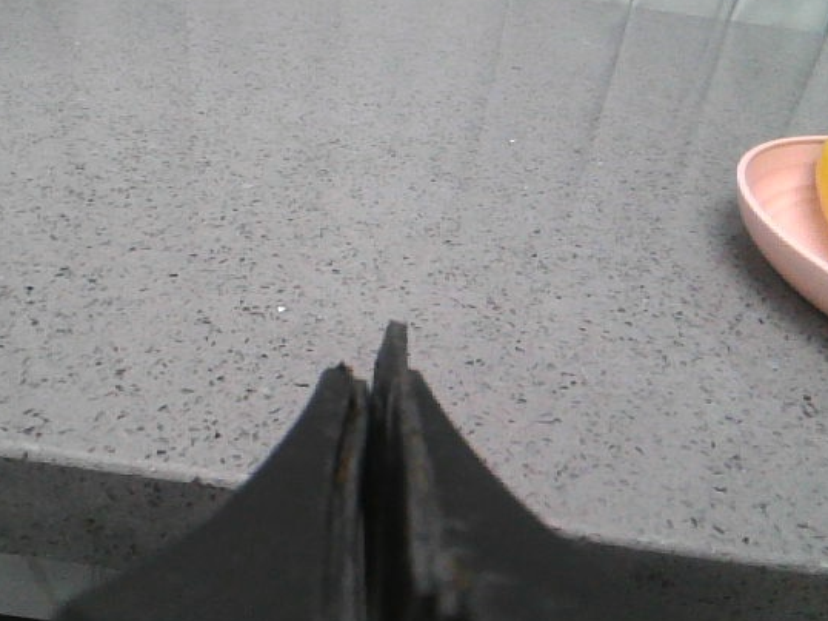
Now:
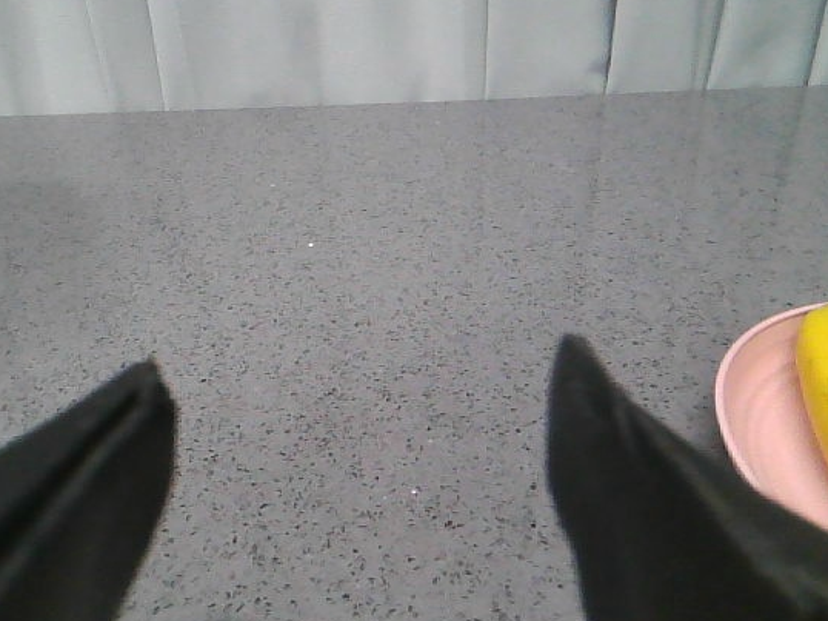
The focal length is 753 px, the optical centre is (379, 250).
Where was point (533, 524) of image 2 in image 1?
[536, 247]
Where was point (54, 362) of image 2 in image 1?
[44, 72]
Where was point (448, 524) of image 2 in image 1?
[449, 234]
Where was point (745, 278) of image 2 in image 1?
[762, 134]
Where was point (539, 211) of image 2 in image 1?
[559, 64]
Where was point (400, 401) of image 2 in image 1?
[407, 153]
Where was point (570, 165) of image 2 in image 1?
[592, 42]
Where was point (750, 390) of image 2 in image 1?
[769, 183]
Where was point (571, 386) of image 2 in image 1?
on the gripper
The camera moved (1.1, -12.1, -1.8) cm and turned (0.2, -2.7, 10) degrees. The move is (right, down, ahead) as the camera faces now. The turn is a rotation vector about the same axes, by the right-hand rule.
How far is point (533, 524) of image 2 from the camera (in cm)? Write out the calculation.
Same point in image 1: (536, 247)
Lens distortion: small
With the camera's turn undone = (536, 247) rotated by (-0.2, 2.7, -10) degrees = (571, 219)
Disparity in y = 219 - 524 = -305 px
Pixels from centre = 219 - 250 = -31 px
Depth = (focal length × move down - pixels from centre × move ahead) / disparity = (753 × (-12.1) - (-31) × (-1.8)) / (-305) = (-9111.3 - 55.8) / (-305) = -9167.1 / (-305) = 30.1 cm
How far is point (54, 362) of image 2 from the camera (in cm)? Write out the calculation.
Same point in image 1: (44, 72)
Lens distortion: small
With the camera's turn undone = (44, 72) rotated by (-0.2, 2.7, -10) degrees = (61, 135)
Disparity in y = 135 - 362 = -227 px
Pixels from centre = 135 - 250 = -115 px
Depth = (focal length × move down - pixels from centre × move ahead) / disparity = (753 × (-12.1) - (-115) × (-1.8)) / (-227) = (-9111.3 - 207) / (-227) = -9318.3 / (-227) = 41.0 cm
